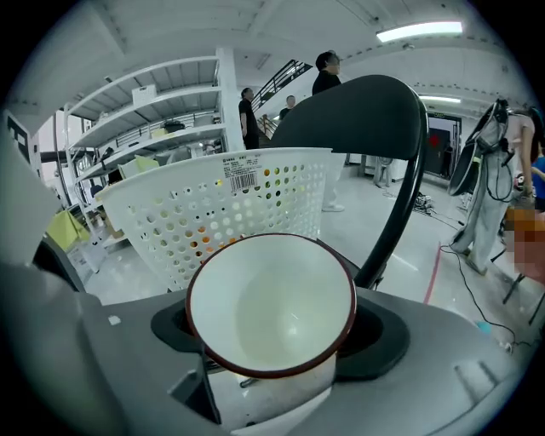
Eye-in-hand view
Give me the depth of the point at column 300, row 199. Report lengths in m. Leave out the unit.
0.208

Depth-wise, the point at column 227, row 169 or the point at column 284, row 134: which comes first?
point at column 227, row 169

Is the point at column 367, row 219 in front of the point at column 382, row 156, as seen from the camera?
nope

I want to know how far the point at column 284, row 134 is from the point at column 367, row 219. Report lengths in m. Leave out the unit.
1.325

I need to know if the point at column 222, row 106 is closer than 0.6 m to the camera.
nope

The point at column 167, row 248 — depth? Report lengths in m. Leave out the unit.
0.123

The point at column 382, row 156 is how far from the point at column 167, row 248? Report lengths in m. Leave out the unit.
0.297

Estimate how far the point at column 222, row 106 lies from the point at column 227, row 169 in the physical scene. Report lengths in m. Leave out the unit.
1.639

